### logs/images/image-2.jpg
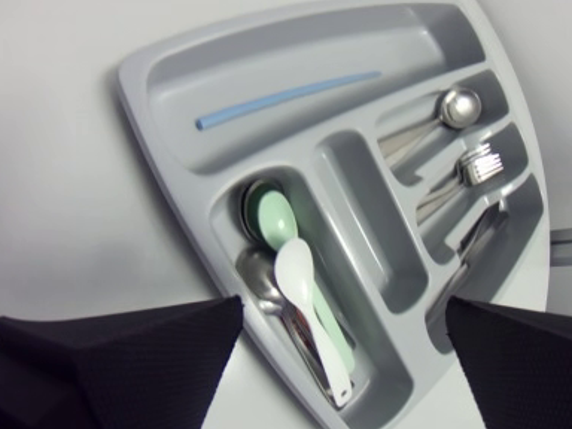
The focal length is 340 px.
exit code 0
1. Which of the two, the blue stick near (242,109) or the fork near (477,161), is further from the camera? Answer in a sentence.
I'd go with the fork.
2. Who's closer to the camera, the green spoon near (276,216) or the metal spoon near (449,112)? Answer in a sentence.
The green spoon is closer.
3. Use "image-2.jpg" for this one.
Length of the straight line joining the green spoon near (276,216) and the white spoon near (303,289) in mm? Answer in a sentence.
That's roughly 45 mm.
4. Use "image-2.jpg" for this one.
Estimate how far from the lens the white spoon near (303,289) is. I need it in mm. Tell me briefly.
Looks like 194 mm.
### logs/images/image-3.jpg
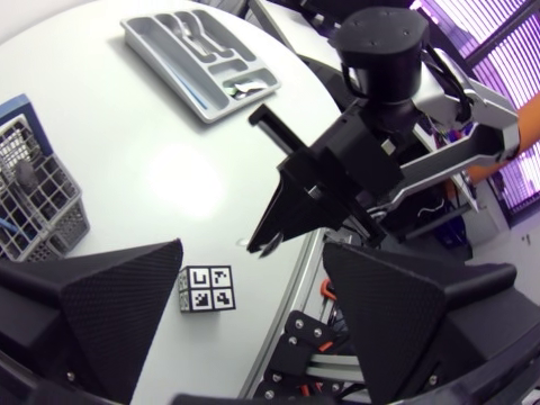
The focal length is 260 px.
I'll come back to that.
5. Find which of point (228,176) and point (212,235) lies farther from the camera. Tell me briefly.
Probably point (228,176).
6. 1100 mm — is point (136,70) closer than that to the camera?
yes
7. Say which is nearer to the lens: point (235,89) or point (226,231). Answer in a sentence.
The closer one is point (226,231).
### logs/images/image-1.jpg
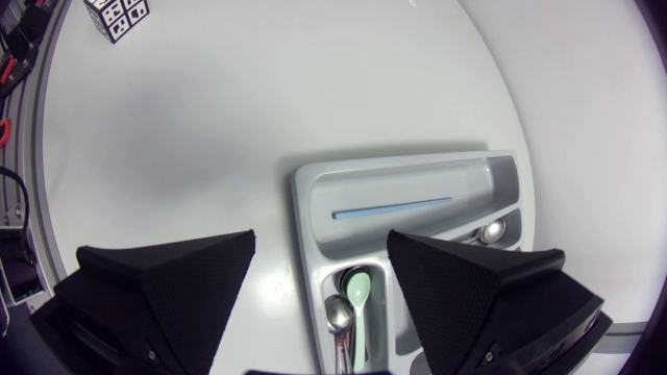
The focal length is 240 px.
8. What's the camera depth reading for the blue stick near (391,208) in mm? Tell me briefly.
About 251 mm from the camera.
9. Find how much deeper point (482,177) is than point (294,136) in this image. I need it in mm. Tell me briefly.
Estimated 103 mm.
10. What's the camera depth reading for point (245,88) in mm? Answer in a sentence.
It's roughly 214 mm from the lens.
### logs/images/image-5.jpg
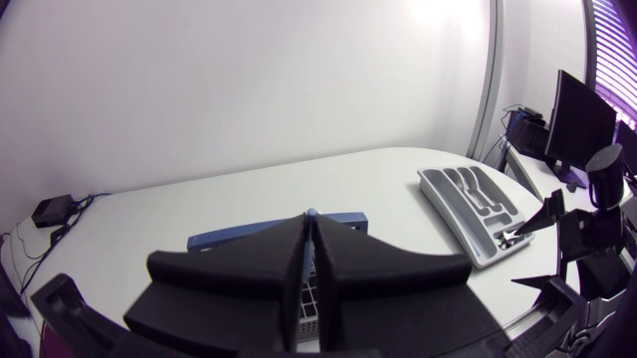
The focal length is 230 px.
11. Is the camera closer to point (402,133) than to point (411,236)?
no
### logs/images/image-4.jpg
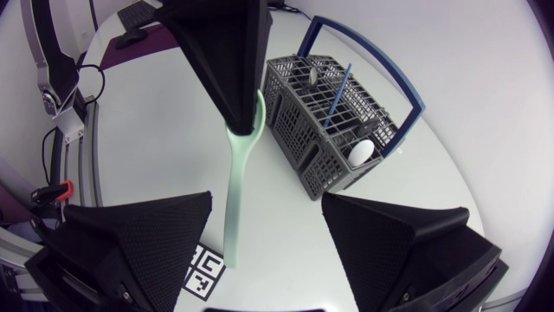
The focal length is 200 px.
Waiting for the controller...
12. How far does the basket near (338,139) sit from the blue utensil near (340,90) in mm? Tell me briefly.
approx 63 mm
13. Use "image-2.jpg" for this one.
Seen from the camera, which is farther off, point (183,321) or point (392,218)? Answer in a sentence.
Point (392,218) sits farther back.
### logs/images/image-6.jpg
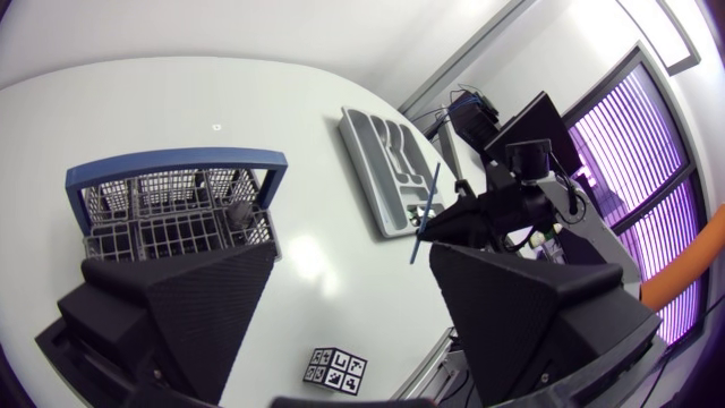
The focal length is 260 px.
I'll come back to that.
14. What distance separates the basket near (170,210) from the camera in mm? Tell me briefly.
222 mm or so.
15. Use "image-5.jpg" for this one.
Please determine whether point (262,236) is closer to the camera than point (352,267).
no
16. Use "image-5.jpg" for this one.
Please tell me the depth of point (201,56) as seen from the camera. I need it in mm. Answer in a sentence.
It's roughly 527 mm from the lens.
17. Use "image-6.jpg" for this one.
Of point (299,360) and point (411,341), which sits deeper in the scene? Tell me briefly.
Looks like point (411,341).
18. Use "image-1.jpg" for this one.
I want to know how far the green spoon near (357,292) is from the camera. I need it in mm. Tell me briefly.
Depth: 207 mm.
